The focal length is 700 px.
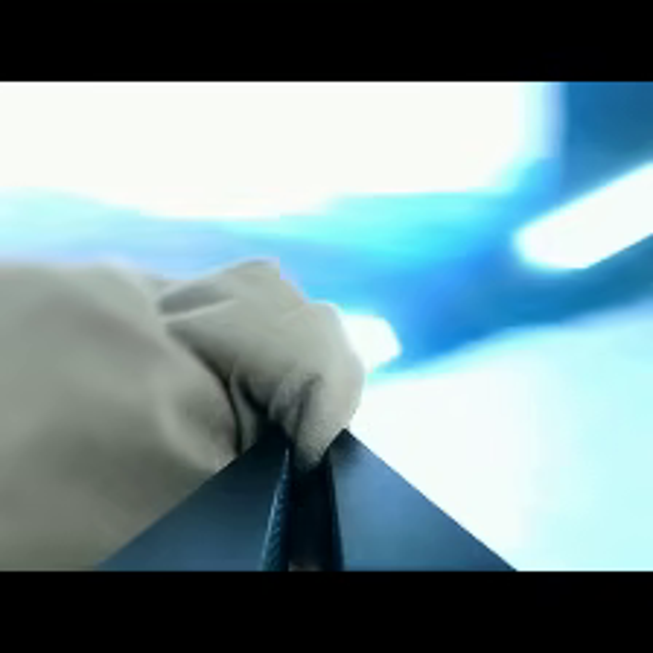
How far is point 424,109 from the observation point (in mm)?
645

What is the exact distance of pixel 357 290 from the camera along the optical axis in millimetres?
566

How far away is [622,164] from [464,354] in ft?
0.92

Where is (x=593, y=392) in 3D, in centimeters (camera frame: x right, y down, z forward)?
(24.2, 4.6, 58.7)

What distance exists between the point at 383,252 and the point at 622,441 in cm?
25.1

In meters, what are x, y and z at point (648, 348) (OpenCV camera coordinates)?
(0.304, 0.009, 0.618)

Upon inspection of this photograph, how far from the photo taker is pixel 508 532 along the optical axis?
0.53 m

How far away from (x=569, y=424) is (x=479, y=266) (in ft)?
0.49

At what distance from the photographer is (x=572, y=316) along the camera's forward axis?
2.007 feet

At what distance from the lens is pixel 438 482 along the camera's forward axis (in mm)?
527

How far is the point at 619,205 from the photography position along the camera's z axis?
66.7 centimetres

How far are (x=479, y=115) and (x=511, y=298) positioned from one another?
0.19m

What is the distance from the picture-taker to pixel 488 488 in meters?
0.53

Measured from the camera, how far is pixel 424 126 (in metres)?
0.64

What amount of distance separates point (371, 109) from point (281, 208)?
0.14 metres

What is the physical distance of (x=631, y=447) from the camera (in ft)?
1.89

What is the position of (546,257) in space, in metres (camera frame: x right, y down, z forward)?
(0.217, -0.071, 0.626)

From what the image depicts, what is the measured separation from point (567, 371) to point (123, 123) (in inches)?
16.37
